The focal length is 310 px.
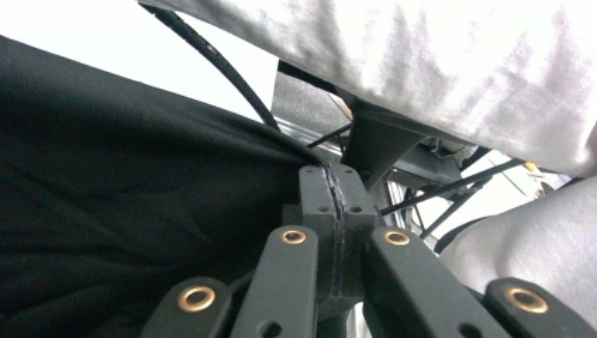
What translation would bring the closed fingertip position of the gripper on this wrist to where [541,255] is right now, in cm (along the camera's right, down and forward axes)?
(21.5, 7.2, 16.6)

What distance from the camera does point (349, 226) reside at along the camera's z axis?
86 millimetres

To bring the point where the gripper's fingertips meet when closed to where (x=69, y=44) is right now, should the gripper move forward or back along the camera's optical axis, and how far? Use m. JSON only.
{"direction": "forward", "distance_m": 0.137}

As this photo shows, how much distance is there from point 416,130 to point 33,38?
0.371 meters

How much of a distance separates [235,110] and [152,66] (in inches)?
3.30

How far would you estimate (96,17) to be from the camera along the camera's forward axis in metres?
0.284

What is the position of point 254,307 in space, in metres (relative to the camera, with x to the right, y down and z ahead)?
(-0.008, 0.024, 0.052)

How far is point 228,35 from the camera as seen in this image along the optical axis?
0.370 metres

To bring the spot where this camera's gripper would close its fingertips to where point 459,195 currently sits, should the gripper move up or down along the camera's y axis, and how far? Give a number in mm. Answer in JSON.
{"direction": "down", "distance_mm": 71}

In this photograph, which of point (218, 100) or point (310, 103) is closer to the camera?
point (218, 100)

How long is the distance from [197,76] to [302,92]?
141.5cm

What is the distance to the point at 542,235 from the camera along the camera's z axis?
28.8 cm

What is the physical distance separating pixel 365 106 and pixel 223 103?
0.143m

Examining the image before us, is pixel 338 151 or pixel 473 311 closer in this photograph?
pixel 473 311

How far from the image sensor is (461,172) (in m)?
1.007

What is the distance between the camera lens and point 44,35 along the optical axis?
24.4 cm

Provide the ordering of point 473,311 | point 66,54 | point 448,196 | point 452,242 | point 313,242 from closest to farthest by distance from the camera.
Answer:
1. point 473,311
2. point 313,242
3. point 66,54
4. point 452,242
5. point 448,196

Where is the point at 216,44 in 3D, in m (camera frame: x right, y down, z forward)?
(-0.094, -0.143, 0.348)

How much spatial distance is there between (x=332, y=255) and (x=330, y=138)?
1214 millimetres

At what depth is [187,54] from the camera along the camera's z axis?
31.3 cm

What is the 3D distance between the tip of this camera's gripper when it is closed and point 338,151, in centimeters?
131.1

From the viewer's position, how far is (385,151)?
41.6cm

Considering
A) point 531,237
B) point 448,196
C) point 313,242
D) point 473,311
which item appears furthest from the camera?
point 448,196

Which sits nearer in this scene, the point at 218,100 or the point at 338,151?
the point at 218,100

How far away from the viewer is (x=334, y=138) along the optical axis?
1380 millimetres

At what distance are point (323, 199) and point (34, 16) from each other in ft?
1.009

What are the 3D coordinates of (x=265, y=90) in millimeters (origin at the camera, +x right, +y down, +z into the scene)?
(-37, -87, 339)
